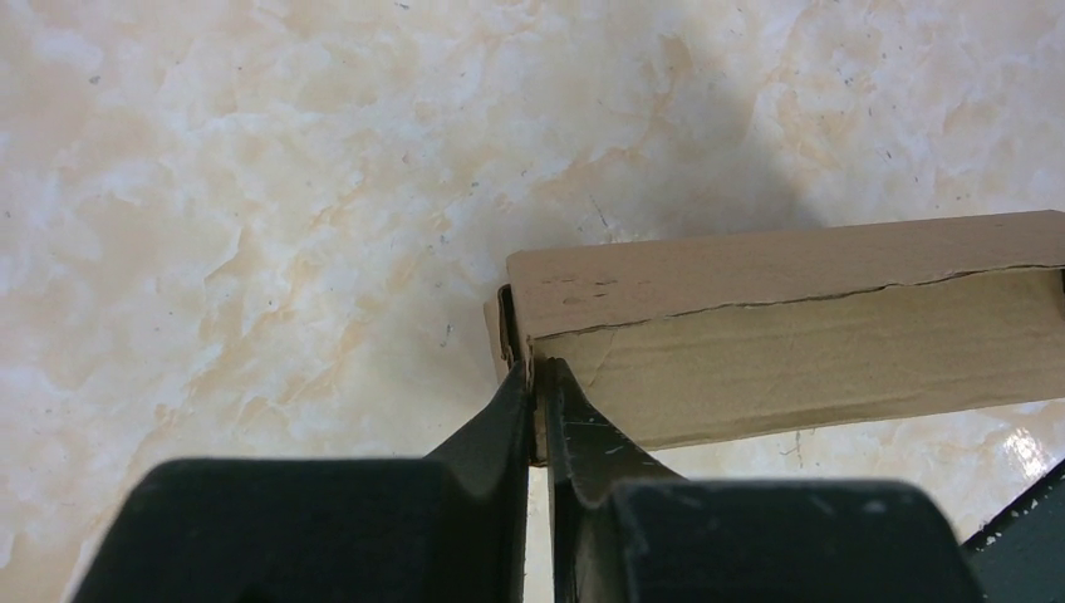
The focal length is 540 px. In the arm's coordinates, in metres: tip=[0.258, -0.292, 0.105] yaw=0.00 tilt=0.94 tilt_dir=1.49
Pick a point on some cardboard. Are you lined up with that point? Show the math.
Cardboard: at (737, 336)
Where the gripper would land if it went straight down: (516, 359)
Offset right in the image ≈ 0.063 m
Offset up in the image ≈ 0.010 m
Image right, in the arm's axes = (cos(yaw), sin(yaw)) = (cos(0.00), sin(0.00)) = (1.000, 0.000)
Image up, in the arm's axes = (-sin(yaw), cos(yaw)) = (0.000, 1.000)
Move = offset right × image right + offset up × image up = 0.063 × (1.000, 0.000) + 0.010 × (0.000, 1.000) = (0.063, 0.010) m
New position = tip + move = (0.258, -0.292) + (0.063, 0.010) = (0.321, -0.282) m
Length of the move = √(0.063² + 0.010²) = 0.064 m
Lined up (within 0.02 m)? 0.064 ≥ 0.02, so no
